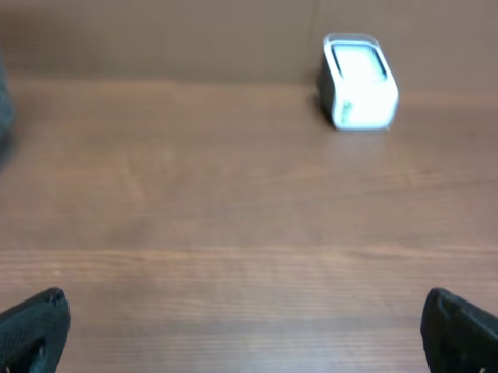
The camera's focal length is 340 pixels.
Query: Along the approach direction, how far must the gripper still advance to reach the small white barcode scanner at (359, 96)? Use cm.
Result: 38.6
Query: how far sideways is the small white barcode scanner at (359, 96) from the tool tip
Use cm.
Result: right 16.0
